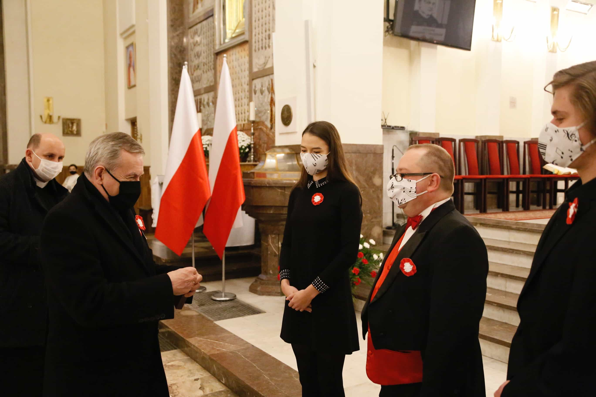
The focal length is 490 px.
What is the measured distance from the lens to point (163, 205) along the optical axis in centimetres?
484

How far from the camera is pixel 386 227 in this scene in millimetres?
6770

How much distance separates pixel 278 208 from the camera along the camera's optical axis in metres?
5.25

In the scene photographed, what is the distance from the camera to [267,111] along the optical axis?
700cm

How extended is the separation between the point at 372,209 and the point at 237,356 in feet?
9.76

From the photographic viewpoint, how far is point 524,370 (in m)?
1.17

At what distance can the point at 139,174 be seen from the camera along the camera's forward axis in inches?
69.1

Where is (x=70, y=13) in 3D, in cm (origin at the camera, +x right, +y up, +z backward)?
(-582, 475, -1252)

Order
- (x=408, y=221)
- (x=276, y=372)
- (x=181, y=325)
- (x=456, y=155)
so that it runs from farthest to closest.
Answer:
(x=456, y=155) → (x=181, y=325) → (x=276, y=372) → (x=408, y=221)

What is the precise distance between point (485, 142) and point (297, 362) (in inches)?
241

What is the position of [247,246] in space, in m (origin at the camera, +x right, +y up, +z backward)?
(-0.74, -0.70, -7.09)

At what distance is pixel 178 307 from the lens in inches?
73.2

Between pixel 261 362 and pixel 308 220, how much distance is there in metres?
1.45

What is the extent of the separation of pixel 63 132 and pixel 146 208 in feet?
15.6

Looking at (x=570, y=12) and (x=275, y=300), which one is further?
(x=570, y=12)

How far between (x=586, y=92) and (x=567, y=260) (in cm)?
40

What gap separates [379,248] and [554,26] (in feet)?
18.9

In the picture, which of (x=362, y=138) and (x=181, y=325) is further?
(x=362, y=138)

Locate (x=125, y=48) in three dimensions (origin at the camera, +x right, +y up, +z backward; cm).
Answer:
(-411, 357, -1166)

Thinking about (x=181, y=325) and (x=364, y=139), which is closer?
(x=181, y=325)

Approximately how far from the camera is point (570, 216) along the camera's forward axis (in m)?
1.17

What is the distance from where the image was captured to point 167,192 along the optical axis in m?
4.84

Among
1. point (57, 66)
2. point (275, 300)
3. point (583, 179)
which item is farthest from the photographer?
point (57, 66)
